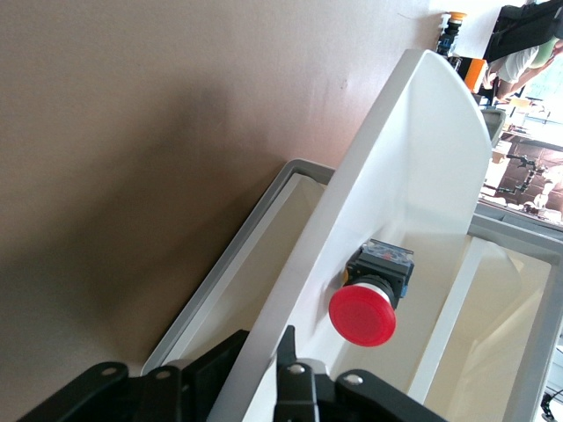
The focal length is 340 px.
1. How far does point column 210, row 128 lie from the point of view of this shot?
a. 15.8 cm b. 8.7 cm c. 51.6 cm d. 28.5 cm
d
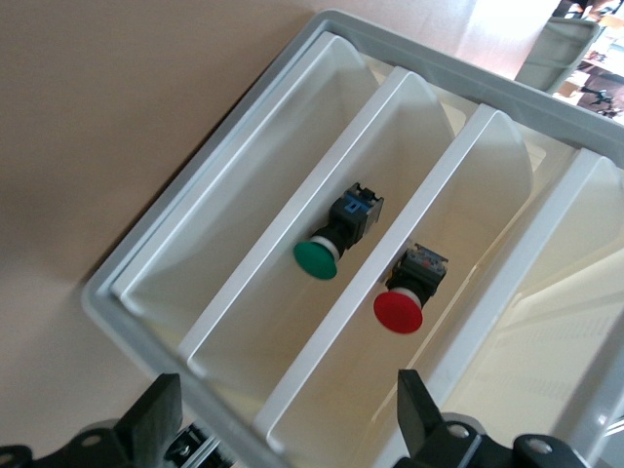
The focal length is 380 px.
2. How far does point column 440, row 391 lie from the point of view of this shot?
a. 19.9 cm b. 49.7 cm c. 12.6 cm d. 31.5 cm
a
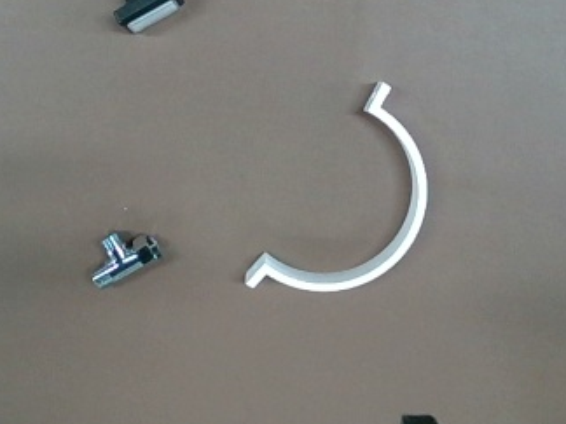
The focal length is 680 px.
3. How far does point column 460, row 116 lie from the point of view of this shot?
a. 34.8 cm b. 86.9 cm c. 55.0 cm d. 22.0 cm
c
